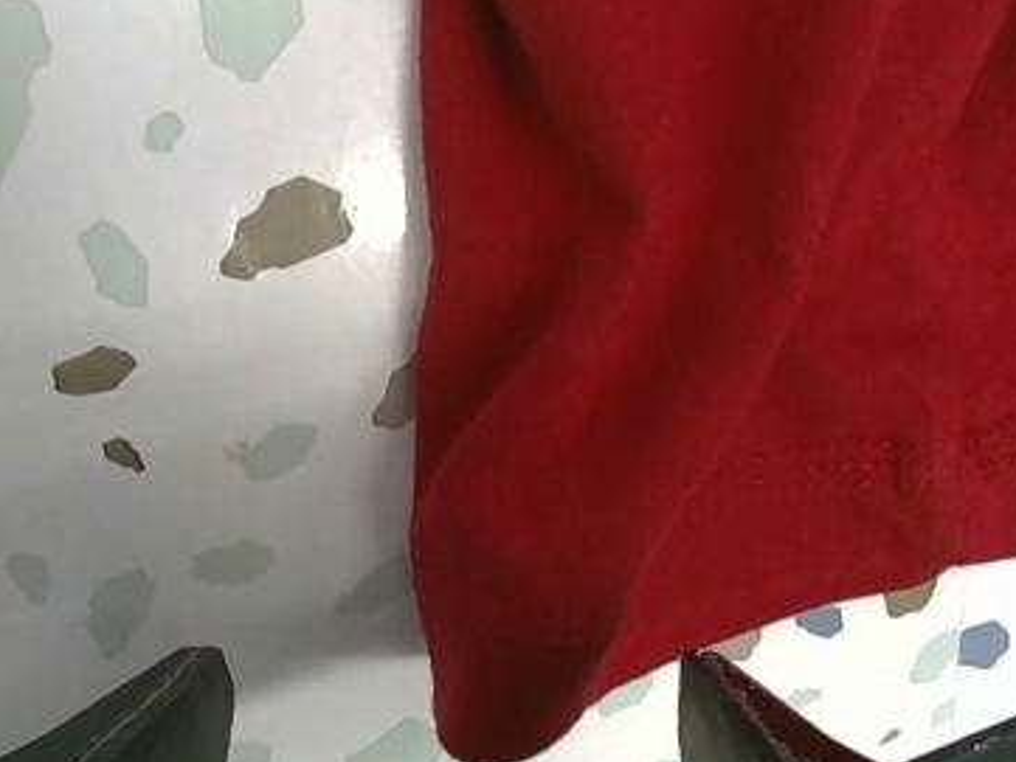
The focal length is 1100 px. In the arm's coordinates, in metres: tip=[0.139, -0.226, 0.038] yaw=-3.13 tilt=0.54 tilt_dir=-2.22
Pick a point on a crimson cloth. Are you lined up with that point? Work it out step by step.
Crimson cloth: at (907, 172)
Going straight down, the gripper lands at: (419, 621)
Offset right in the picture ~ 0.080 m
Offset up in the picture ~ 0.060 m
Picture right, in the arm's axes = (cos(yaw), sin(yaw)) = (cos(-3.13), sin(-3.13)) = (-1.000, -0.012)
Picture up, in the arm's axes = (-sin(yaw), cos(yaw)) = (0.012, -1.000)
Move = offset right * picture right + offset up * picture up = 0.080 * (-1.000, -0.012) + 0.060 * (0.012, -1.000) = (-0.079, -0.061) m
New position = tip + move = (0.139, -0.226) + (-0.079, -0.061) = (0.060, -0.287) m
Length of the move = sqrt((-0.079)**2 + (-0.061)**2) = 0.100 m
Lined up (within 0.02 m)? 0.100 >= 0.02, so no
